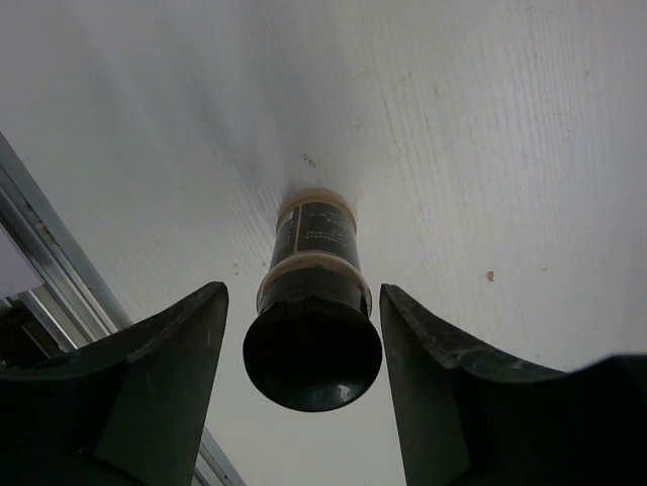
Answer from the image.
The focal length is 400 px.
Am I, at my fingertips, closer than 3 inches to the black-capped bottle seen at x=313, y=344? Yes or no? yes
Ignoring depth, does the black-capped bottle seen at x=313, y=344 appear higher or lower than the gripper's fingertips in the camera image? lower
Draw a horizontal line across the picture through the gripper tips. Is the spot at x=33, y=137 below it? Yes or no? no
